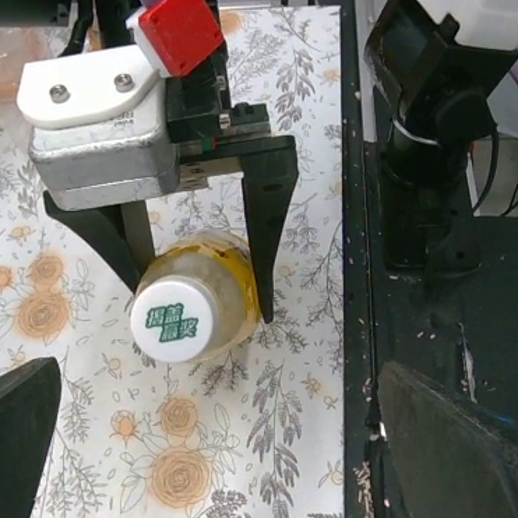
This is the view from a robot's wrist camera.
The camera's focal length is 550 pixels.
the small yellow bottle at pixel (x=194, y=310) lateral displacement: Left 0.9 cm.
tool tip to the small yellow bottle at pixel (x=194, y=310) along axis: 3.5 cm.
